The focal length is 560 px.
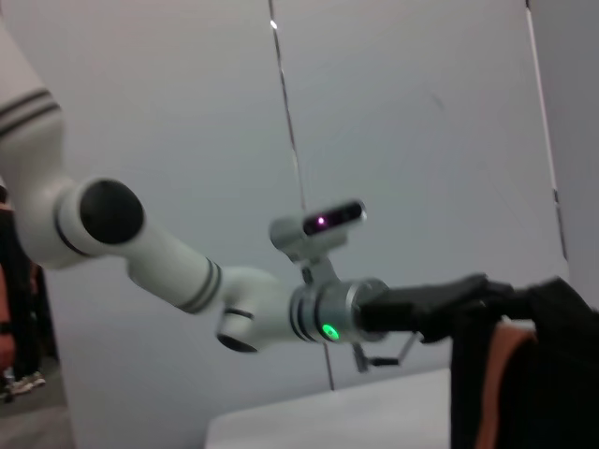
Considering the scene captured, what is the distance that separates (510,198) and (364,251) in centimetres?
25.3

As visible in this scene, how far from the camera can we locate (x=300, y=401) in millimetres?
845

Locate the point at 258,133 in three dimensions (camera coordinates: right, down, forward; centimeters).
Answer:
(-7.3, -14.5, 88.3)

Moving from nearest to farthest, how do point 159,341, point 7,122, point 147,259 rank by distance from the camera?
point 7,122
point 147,259
point 159,341

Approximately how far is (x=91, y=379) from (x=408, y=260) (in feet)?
1.698

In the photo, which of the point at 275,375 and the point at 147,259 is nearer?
the point at 147,259

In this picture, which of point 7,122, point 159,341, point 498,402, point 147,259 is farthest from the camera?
point 159,341

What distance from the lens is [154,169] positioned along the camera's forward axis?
2.839 feet

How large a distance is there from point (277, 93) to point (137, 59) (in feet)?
0.712

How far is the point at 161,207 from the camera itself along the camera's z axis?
86.6 centimetres

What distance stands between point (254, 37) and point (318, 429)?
1.911 feet

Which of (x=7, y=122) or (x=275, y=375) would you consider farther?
(x=275, y=375)

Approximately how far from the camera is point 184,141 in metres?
0.871

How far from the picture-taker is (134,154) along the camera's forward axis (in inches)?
33.93

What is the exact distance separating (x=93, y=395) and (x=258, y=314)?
0.404 metres

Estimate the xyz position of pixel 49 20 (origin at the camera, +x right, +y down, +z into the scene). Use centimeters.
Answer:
(-38.3, -30.7, 85.3)

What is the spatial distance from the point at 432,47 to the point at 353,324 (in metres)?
0.565

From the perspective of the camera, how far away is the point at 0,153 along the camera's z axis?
18.05 inches

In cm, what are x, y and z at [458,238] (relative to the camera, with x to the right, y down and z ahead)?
(24.5, 2.1, 91.6)

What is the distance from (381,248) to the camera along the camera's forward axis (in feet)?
2.966

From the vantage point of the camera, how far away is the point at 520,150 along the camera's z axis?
3.030ft

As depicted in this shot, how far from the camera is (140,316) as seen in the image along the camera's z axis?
86.1 centimetres

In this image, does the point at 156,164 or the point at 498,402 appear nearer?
the point at 498,402
